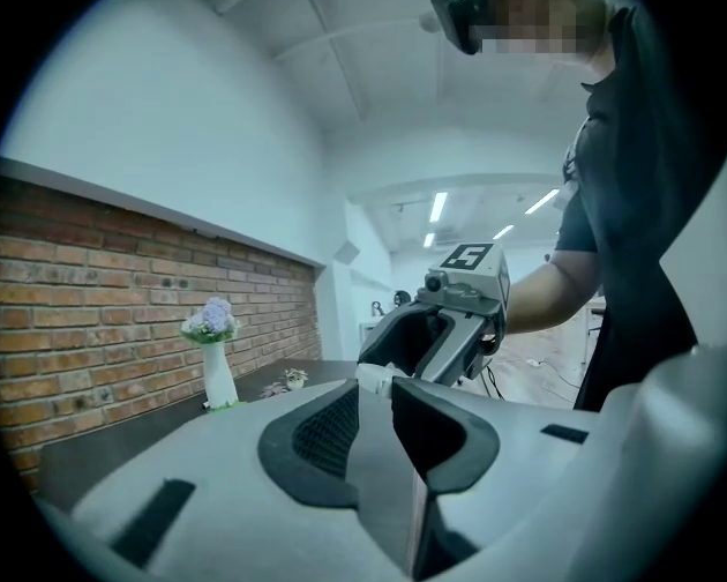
depth of the point at (478, 231)
I need it in metres. Tell me briefly.
The camera is 3.97 m from the point at (478, 231).
Camera-to-point at (351, 165) range? I need it in metres. Tell me briefly.
Around 1.58 m.
Can you measure the point at (484, 204) to the point at (465, 276)? I need it in metres. Tell me briefly.
Close to 4.27 m.
Checking: how far is the point at (465, 276) from my camera right now? I need it in metres. Tell me briefly.
That's 0.17 m.
Identify whichever of the point at (484, 204) and the point at (342, 344) lies farther from the camera. Tell me briefly.
The point at (484, 204), I'd say.
What depth does the camera see the point at (283, 327) at? I need it in metres. Tell me briefly.
The camera is 1.07 m from the point at (283, 327).
